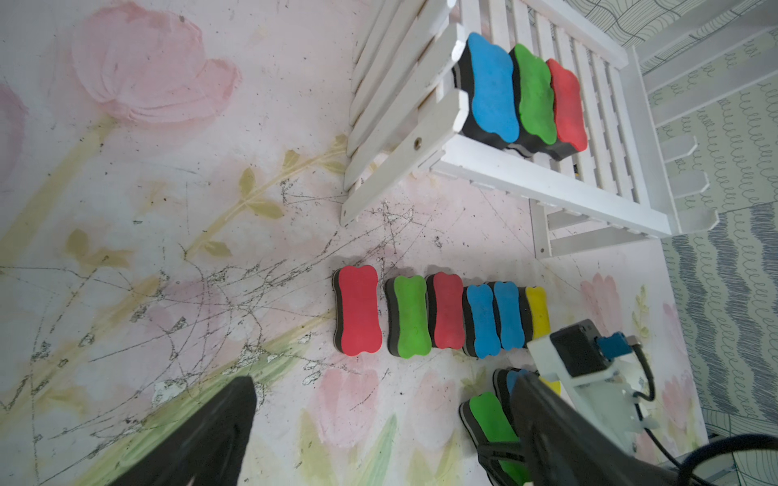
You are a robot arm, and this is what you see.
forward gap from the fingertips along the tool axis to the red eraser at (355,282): 5.4 inches
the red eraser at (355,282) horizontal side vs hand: left
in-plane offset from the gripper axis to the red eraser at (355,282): left by 1.0 inches, then down by 2.2 inches
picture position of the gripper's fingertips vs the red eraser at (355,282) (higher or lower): lower
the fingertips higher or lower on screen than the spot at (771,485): higher
